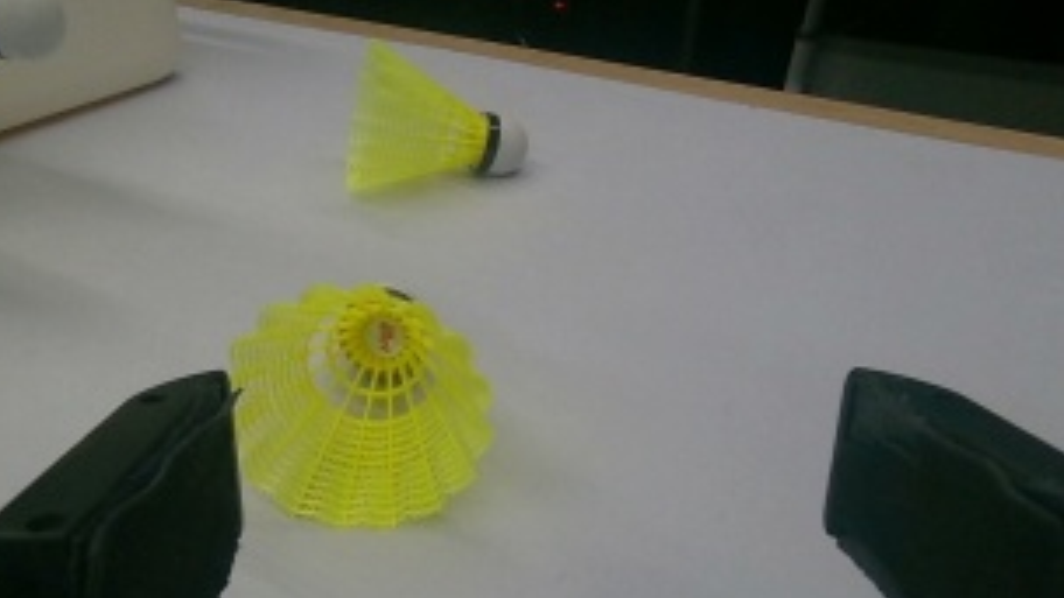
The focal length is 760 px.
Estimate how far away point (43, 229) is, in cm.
31.5
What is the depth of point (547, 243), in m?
0.31
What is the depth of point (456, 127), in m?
0.33
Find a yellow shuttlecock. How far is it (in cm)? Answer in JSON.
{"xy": [362, 421], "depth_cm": 21.4}
